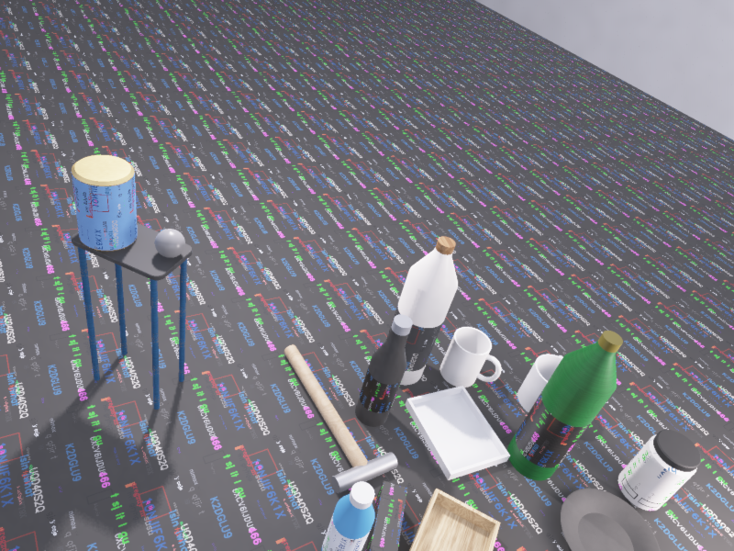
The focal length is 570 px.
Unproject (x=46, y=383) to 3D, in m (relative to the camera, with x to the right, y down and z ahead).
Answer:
(-0.524, 0.176, 0.933)

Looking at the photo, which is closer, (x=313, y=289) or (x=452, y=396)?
(x=452, y=396)

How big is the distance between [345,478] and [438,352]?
38.4cm

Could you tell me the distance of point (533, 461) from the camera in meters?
0.966

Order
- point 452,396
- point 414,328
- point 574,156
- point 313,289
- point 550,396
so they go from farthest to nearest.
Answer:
1. point 574,156
2. point 313,289
3. point 452,396
4. point 414,328
5. point 550,396

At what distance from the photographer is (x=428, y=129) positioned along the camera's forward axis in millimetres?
2069

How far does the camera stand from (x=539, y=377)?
1.068 metres

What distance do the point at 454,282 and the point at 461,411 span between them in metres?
0.266

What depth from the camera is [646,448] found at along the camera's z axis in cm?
96.1

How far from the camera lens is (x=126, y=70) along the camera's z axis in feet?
6.284

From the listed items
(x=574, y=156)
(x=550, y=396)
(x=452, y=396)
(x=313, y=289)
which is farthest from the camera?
(x=574, y=156)

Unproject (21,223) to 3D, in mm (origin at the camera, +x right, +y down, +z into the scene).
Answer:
(-737, -111, 1218)

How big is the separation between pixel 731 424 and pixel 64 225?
149.1cm

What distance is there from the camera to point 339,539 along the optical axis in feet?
2.456

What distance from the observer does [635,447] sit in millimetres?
1099

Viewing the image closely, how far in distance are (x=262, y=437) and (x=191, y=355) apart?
0.708 ft

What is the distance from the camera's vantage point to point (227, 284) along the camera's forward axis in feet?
3.967

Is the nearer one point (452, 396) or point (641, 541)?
point (641, 541)

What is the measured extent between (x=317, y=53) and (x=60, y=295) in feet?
5.660

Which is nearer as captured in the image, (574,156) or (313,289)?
(313,289)

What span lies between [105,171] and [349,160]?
109.1cm

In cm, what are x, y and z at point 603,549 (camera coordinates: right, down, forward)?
(37.7, 43.7, 91.2)

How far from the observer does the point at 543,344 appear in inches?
50.28
